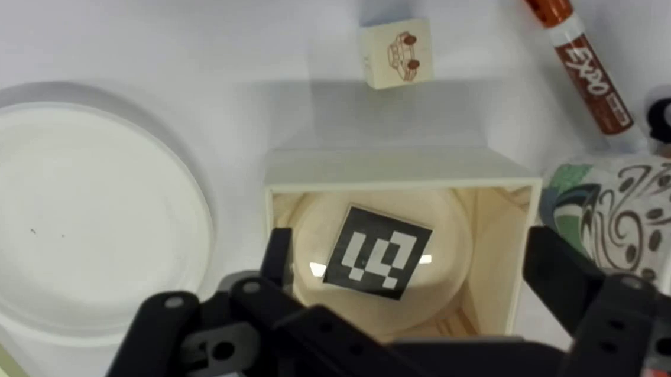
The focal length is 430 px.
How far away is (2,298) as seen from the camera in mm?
254

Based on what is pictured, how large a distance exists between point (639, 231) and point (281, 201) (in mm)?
172

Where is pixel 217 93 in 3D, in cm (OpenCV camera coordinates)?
(-6.4, -5.1, 23.2)

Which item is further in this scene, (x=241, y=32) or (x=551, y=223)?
(x=551, y=223)

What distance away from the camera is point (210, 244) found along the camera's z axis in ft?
0.84

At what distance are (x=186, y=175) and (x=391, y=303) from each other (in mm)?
151

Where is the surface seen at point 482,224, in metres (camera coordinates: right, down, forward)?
(0.086, 0.021, 0.255)

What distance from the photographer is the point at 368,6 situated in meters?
0.22

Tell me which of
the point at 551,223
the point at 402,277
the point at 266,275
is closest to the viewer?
the point at 266,275

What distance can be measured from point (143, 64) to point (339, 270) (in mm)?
161

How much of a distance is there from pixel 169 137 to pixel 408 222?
14.5 cm

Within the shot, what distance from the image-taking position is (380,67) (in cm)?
21.4

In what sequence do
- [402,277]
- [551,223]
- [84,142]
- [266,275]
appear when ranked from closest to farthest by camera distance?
1. [266,275]
2. [84,142]
3. [551,223]
4. [402,277]

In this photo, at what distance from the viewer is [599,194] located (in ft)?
0.70

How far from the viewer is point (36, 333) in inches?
10.56

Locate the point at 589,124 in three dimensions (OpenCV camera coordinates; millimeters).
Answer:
(150, -38, 258)

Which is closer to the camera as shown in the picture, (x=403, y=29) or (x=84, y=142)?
(x=403, y=29)

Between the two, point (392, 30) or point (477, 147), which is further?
point (477, 147)

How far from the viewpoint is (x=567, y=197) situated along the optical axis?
0.24 m

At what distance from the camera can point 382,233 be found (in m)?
0.26

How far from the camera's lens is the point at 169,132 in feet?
0.78

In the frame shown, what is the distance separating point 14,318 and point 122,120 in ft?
0.49

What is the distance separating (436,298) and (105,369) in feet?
0.74
